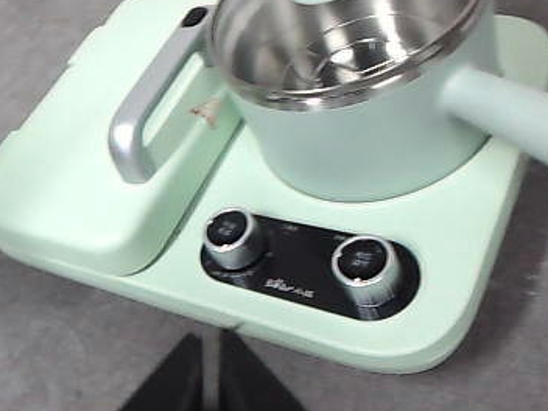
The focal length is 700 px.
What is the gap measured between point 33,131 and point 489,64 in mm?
327

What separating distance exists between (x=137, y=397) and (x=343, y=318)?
0.28 m

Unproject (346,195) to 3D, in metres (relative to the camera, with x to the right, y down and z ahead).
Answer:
(0.042, -0.006, 0.414)

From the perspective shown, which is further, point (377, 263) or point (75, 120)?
point (75, 120)

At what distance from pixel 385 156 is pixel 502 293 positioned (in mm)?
107

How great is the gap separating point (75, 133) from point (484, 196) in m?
0.28

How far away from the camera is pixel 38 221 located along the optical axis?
1.486ft

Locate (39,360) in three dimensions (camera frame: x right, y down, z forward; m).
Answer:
(-0.167, 0.111, 0.492)

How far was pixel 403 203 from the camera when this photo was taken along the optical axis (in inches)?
15.94

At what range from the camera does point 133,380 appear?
0.46m

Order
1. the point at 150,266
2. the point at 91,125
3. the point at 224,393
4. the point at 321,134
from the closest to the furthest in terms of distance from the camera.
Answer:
the point at 224,393 < the point at 321,134 < the point at 150,266 < the point at 91,125

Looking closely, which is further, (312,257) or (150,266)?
(150,266)

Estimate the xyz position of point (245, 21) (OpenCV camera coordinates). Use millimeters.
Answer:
(-17, -112, 421)

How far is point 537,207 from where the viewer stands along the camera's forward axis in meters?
0.44

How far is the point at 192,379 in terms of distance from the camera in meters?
0.10

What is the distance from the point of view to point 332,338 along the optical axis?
37.1cm

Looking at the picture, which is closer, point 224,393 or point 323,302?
point 224,393

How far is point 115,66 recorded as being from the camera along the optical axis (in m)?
0.53

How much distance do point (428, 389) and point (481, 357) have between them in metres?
0.03

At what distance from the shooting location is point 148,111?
43.0 cm

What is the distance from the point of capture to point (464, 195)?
0.40 metres

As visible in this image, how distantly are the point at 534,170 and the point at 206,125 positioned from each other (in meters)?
0.21

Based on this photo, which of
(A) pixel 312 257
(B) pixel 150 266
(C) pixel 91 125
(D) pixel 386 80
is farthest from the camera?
(C) pixel 91 125
